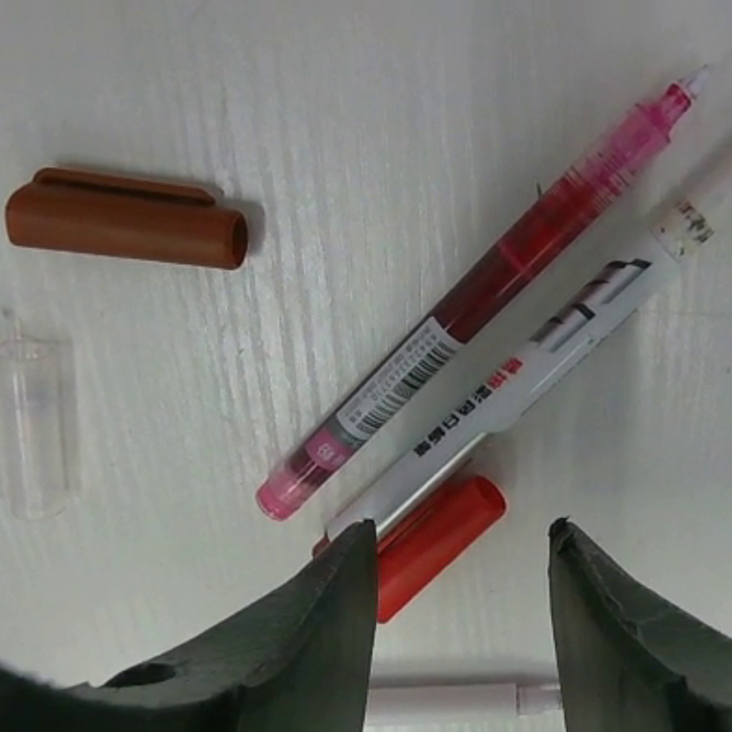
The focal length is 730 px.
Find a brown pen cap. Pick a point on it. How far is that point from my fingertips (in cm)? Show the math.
Where the fingertips would meet: at (462, 531), depth ≈ 14.9 cm
Brown pen cap: at (84, 213), depth ≈ 13.2 cm
Forward = object depth − fingertip depth = 13.2 − 14.9 = -1.7 cm
Right of the fingertips ≈ -6.9 cm
Down from the fingertips ≈ -6.0 cm
Distance = √(forward² + right² + down²) = √((-1.7)² + (-6.9)² + (-6.0)²) = 9.3 cm
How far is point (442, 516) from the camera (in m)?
0.158
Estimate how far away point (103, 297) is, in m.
0.147
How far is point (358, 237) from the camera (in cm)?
13.9
